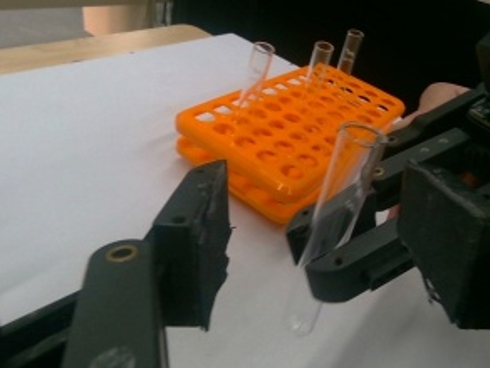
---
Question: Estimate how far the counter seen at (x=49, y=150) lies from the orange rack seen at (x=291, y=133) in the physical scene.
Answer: 19.9 cm.

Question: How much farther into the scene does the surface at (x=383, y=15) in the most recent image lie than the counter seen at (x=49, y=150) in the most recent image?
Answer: 65.3 cm.

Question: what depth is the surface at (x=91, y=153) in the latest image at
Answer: 31.9 cm.

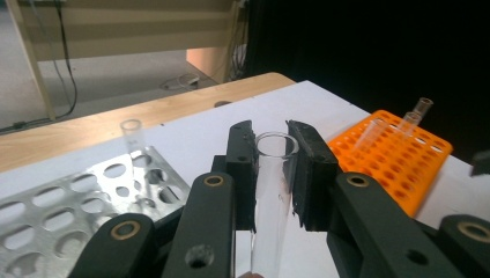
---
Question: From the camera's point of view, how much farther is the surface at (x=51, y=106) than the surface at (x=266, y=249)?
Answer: 129.2 cm.

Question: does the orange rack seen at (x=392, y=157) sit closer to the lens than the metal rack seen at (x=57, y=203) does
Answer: Nope.

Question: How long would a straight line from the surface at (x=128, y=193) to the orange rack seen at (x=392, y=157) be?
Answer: 32.5 cm.

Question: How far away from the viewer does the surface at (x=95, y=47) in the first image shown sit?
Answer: 51.8 cm.

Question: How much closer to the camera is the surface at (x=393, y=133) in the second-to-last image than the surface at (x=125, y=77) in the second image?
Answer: 174.5 cm.

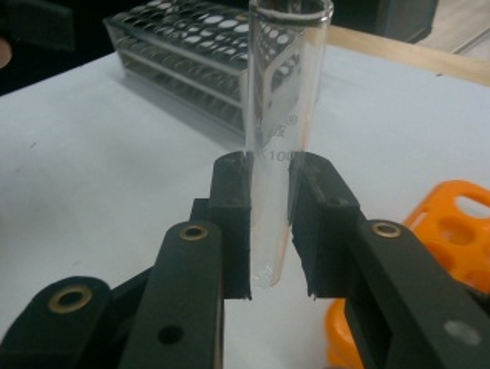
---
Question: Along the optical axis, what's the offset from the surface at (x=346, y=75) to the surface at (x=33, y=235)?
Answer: -12.5 cm.

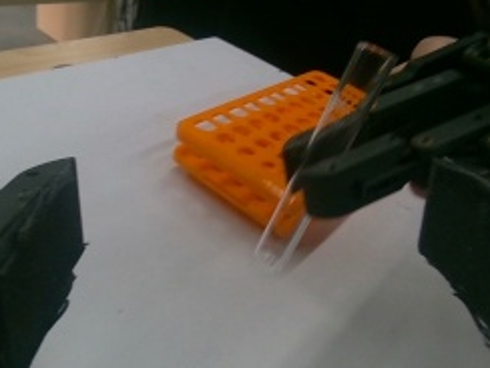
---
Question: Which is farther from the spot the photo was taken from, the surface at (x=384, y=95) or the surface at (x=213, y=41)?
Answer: The surface at (x=213, y=41).

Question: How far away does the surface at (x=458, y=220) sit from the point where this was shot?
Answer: 8.8 cm.

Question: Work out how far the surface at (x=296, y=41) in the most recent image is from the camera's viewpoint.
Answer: 125.6 cm.

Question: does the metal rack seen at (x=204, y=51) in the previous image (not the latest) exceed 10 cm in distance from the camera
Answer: Yep.

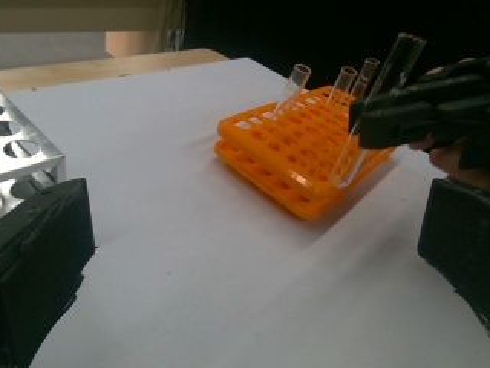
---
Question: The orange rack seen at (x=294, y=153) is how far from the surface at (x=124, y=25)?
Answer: 165.6 cm.

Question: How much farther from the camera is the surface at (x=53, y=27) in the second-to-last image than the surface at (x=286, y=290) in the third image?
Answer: 186.6 cm.

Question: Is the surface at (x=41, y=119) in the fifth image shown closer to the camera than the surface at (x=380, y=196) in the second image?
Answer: Nope.

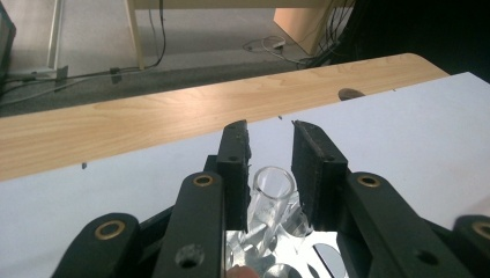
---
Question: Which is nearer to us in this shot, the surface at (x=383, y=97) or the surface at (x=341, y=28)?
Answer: The surface at (x=383, y=97).

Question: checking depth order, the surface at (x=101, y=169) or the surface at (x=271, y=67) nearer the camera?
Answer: The surface at (x=101, y=169).

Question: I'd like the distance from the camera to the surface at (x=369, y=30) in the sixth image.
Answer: 123.3 cm.

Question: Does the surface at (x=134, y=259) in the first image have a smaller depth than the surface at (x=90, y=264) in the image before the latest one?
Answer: Yep.

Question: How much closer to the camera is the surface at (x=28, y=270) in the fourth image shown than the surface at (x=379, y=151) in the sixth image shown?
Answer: 20.8 cm.

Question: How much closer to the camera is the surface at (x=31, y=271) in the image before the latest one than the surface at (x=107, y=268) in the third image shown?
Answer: 16.8 cm.

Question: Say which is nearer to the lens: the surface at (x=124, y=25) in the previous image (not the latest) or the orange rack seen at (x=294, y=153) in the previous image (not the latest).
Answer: The orange rack seen at (x=294, y=153) in the previous image (not the latest).

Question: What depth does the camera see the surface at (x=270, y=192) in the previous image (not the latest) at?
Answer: 31.0 cm.

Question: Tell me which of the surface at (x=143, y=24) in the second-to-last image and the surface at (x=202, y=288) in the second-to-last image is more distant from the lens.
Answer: The surface at (x=143, y=24) in the second-to-last image.

